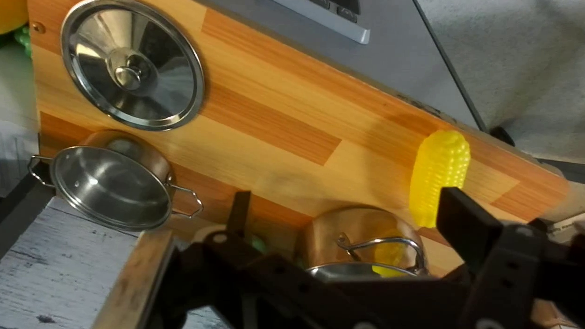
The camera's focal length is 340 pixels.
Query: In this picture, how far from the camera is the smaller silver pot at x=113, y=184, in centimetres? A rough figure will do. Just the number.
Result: 30
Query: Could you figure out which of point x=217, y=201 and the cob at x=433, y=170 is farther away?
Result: point x=217, y=201
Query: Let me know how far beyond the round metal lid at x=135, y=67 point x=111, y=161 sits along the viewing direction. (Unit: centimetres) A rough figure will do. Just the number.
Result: 5
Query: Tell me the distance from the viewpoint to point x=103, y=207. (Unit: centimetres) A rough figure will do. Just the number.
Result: 30
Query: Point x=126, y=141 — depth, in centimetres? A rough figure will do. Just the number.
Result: 27
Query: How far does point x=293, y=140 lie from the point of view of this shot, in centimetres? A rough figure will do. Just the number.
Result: 26
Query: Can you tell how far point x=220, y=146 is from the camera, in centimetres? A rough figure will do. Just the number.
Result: 27
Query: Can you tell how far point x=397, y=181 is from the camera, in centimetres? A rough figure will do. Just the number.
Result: 27
